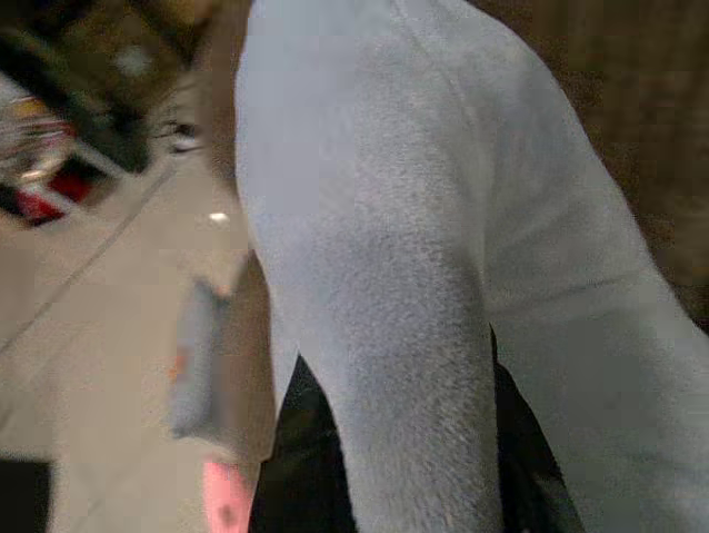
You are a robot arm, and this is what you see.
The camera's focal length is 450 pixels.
Where in the image do you see any fabric, and how far from the camera (in cm)?
<388, 279>, 6.1 cm
